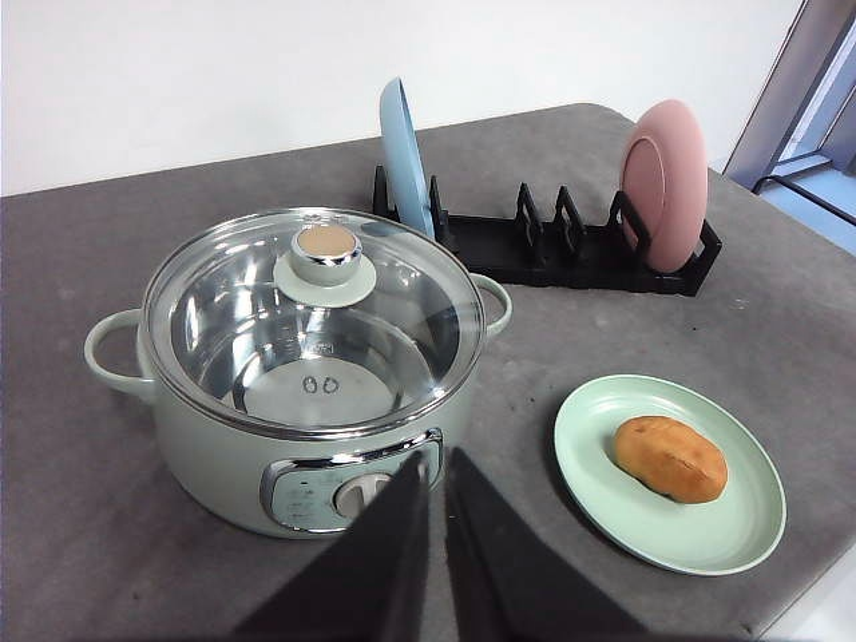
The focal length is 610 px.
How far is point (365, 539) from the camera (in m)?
0.088
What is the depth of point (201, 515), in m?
0.460
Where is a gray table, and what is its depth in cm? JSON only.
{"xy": [122, 563], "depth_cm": 42.5}
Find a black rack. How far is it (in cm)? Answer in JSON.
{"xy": [562, 256], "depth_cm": 74.7}
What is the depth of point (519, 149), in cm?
101.3
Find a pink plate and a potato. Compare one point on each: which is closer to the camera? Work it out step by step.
Pink plate: at (665, 181), depth ≈ 65.7 cm
Potato: at (669, 459), depth ≈ 50.3 cm
Compare the depths: 50.3 < 65.7
Closer: potato
